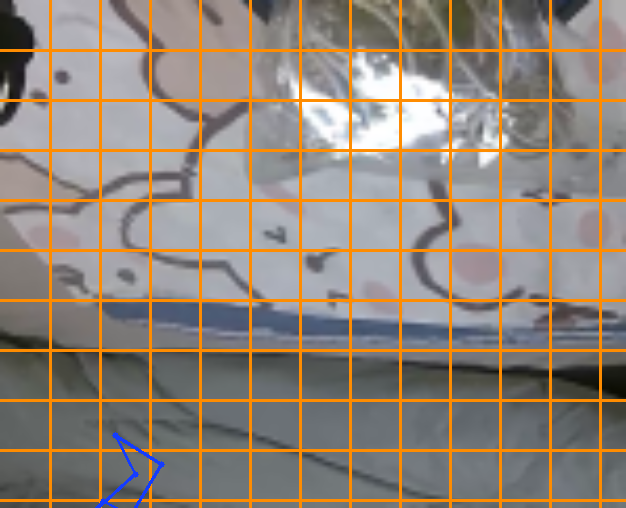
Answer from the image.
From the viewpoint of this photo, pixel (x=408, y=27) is 0.127 metres away.
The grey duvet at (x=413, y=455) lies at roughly 0.742 metres from the camera.
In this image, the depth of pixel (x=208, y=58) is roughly 0.413 metres.
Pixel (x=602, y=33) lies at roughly 0.319 metres from the camera.
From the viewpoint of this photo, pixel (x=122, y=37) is 0.415 metres away.
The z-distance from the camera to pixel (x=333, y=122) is 0.145 metres.
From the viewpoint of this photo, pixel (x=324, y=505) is 0.834 metres away.
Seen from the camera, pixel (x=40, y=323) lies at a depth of 0.964 metres.
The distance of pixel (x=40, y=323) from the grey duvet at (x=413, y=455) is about 0.627 metres.
